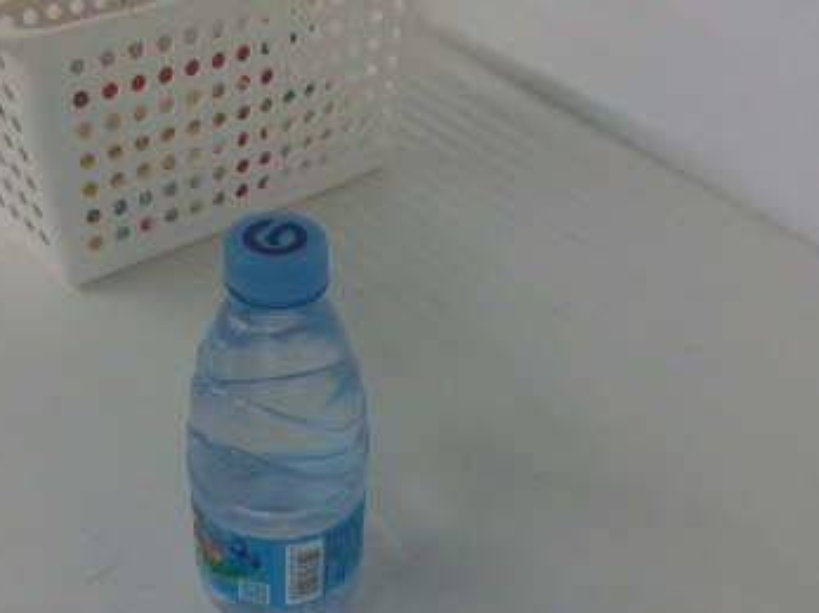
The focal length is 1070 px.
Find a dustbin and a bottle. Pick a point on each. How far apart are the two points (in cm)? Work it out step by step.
Dustbin: at (175, 119), depth ≈ 54.7 cm
Bottle: at (277, 437), depth ≈ 33.4 cm
Difference in the image plane ≈ 17.4 cm
Depth difference = 54.7 - 33.4 = 21.3 cm
Total distance = √(difference in the image plane² + depth difference²) = √(17.4² + 21.3²) = 27.5 cm
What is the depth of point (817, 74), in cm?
60.0
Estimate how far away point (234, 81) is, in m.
0.56
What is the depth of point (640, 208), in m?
0.68
